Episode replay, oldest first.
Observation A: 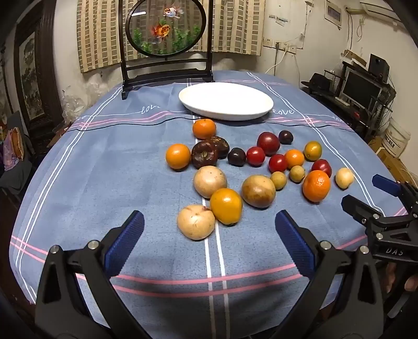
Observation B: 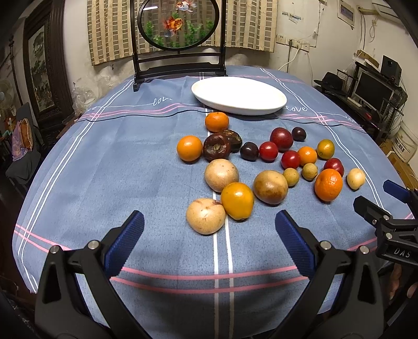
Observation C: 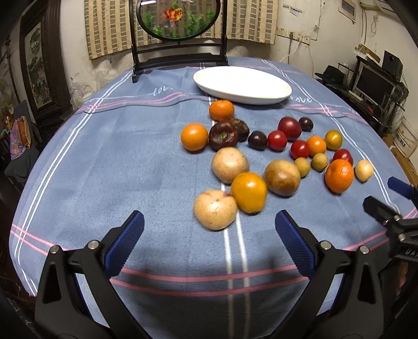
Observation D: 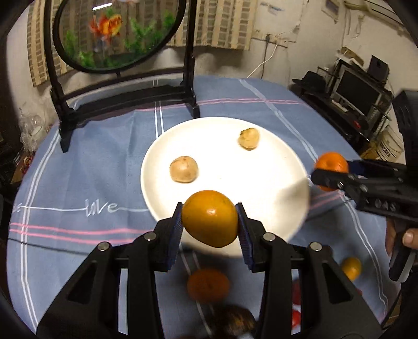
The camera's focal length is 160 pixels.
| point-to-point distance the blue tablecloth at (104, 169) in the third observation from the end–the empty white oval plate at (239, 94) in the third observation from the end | 385mm |
